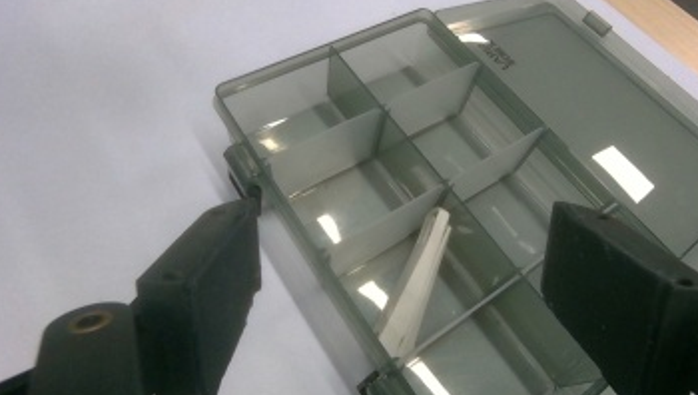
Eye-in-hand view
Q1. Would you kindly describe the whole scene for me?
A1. An open, see-through plastic organiser box with several compartments sits on a pale surface, with its lid folded back. One compartment holds a slim, pale strip-like object, while the other visible ones look empty. Dark gripper fingers reach in from the left and right sides of the view.

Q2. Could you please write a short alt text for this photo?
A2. A robot gripper hovers over an open, divided plastic box with a pale strip in one compartment.

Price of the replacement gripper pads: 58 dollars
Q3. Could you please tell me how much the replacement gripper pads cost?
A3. The replacement gripper pads cost 58 dollars.

Q4. Checking: how far is the point at (208, 252) from my camera right now? Give it in centimetres.
A4. Approx. 7 cm.

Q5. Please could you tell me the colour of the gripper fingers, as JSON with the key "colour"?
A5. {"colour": "black"}

Q6. What's the z-distance of the thin white strip near (425, 254) from the camera? Give it in centimetres.
A6. Approx. 19 cm.

Q7. What is the distance between the camera and the point at (545, 318)? Give it in centimetres.
A7. Approx. 17 cm.

Q8. If I drew a straight line from the thin white strip near (425, 254) to the point at (38, 186), how long would it be? Give it in centimetres.
A8. Approx. 19 cm.

